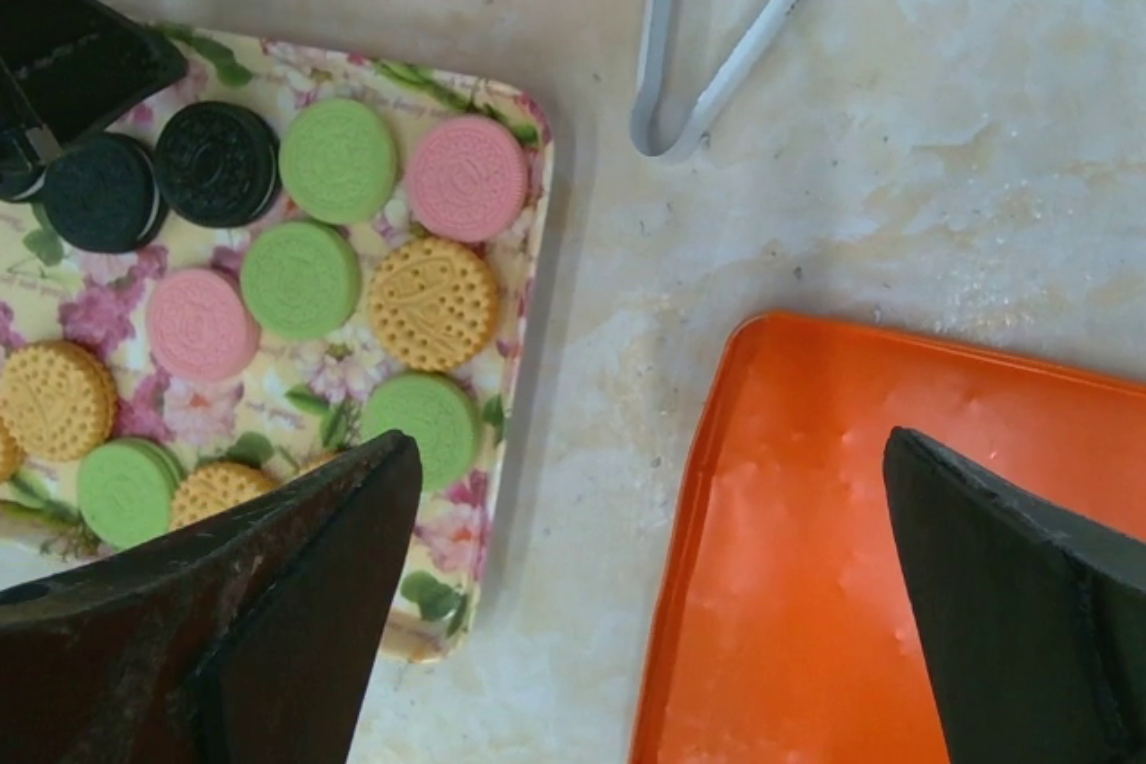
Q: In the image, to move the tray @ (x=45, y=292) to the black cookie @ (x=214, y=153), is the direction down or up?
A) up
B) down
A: A
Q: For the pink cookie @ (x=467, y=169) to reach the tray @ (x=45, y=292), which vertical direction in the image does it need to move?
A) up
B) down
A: B
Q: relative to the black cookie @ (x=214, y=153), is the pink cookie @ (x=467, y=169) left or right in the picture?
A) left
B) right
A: B
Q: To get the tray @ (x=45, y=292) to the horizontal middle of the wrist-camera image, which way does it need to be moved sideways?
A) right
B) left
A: A
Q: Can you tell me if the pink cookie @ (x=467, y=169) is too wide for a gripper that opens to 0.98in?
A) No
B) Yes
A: B
